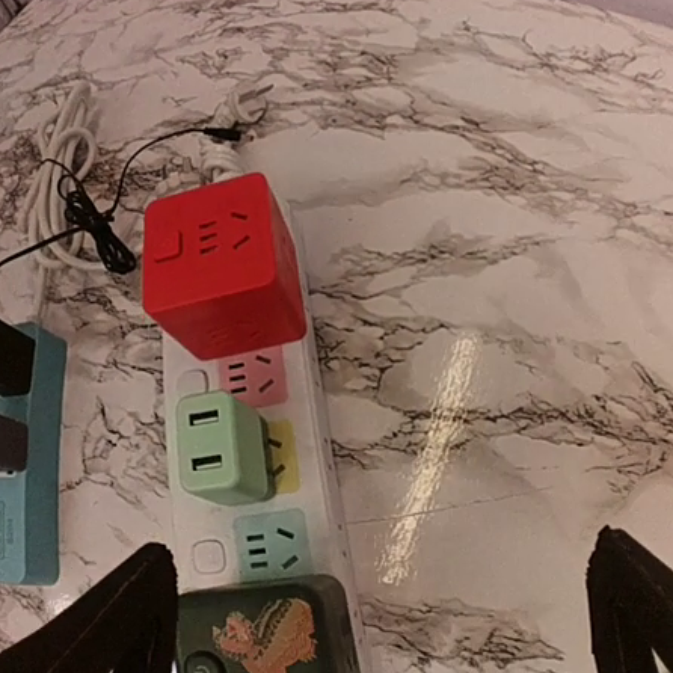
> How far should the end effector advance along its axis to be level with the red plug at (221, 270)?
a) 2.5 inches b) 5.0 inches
b)
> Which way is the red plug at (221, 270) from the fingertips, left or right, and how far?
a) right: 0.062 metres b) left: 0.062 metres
b)
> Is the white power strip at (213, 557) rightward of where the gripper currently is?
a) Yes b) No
b)
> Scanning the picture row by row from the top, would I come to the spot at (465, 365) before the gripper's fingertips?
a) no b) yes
b)
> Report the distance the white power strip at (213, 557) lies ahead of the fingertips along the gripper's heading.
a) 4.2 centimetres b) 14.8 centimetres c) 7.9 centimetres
c)
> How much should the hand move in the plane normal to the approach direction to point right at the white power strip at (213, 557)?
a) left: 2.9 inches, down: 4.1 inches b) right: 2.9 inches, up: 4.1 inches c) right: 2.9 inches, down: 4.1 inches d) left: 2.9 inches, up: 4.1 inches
a)
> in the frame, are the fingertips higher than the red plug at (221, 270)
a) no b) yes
a)
